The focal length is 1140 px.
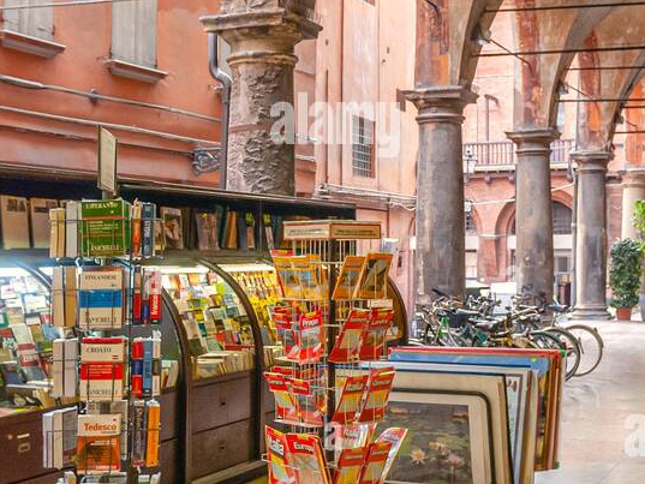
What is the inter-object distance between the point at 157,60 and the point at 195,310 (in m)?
9.03

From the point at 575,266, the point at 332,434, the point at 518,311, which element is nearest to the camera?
the point at 332,434

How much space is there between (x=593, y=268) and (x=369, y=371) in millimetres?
15825

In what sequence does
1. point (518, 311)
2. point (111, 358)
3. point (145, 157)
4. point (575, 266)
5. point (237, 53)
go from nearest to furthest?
1. point (111, 358)
2. point (237, 53)
3. point (518, 311)
4. point (145, 157)
5. point (575, 266)

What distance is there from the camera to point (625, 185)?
2561 cm

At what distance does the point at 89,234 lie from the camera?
359 centimetres

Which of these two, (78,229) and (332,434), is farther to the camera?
(332,434)

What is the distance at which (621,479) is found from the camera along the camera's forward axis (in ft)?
21.5

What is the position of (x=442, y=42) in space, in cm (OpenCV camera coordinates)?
(133, -220, 1249)

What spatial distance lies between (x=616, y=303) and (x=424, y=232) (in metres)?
8.05

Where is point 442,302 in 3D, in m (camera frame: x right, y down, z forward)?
(1.18, 0.58, 11.23)

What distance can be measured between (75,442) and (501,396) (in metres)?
2.49

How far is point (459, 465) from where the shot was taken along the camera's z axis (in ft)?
18.0

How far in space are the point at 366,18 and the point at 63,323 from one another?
1758cm

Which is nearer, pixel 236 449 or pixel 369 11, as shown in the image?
pixel 236 449

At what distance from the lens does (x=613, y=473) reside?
22.0 feet

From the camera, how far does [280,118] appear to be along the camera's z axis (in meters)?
8.30

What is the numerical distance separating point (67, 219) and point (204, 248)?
3.62 m

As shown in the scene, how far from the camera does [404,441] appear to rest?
18.5 ft

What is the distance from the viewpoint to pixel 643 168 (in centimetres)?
2497

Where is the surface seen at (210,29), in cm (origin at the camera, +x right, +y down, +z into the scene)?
(-85, -161, 859)

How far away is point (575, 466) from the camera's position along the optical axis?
22.8 feet

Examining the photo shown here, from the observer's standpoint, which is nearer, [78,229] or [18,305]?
[78,229]
